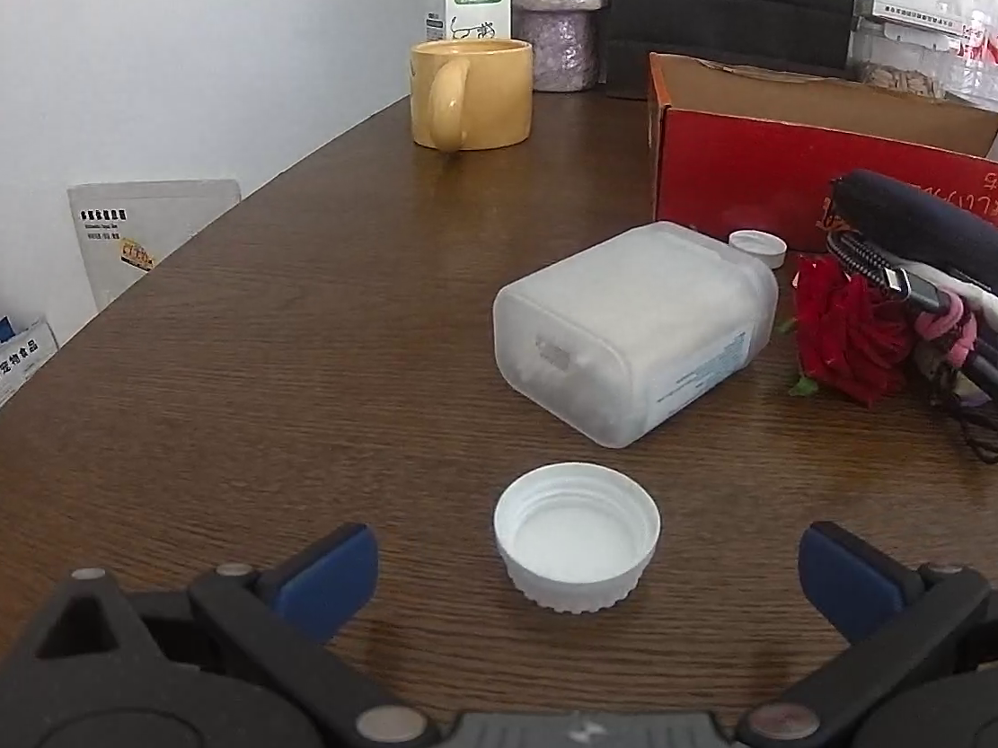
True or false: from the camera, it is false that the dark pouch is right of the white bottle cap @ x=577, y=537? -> false
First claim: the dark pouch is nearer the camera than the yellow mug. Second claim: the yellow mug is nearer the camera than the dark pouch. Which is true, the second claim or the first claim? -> the first claim
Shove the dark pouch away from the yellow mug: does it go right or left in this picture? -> right
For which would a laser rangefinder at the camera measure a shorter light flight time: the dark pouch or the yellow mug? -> the dark pouch
